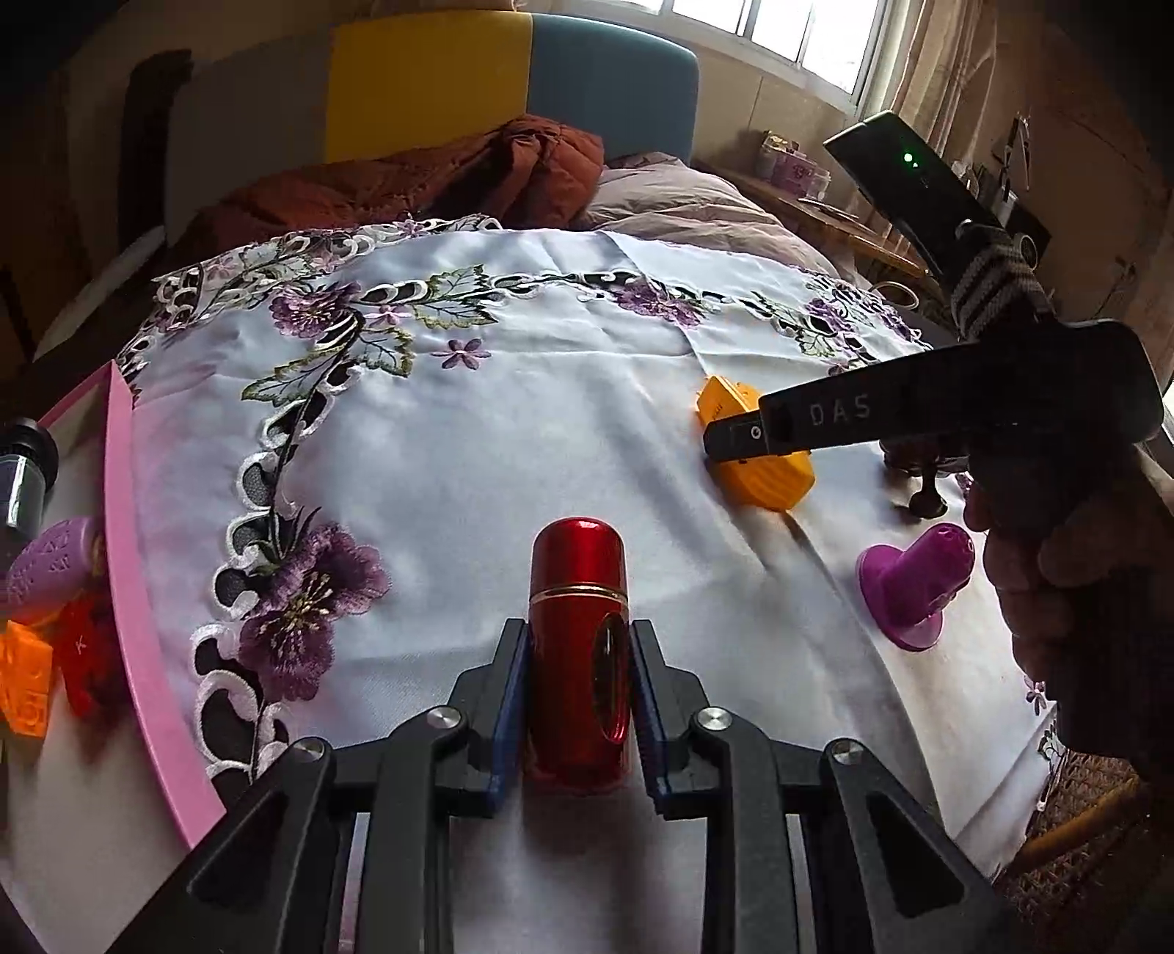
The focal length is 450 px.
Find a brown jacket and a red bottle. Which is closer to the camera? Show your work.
Brown jacket: pixel (532, 173), depth ≈ 47.6 cm
Red bottle: pixel (580, 707), depth ≈ 9.4 cm
Depths: 9.4 < 47.6
Closer to the camera: red bottle
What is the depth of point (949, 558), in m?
0.136
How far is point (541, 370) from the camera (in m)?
0.214
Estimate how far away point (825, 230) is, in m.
0.696
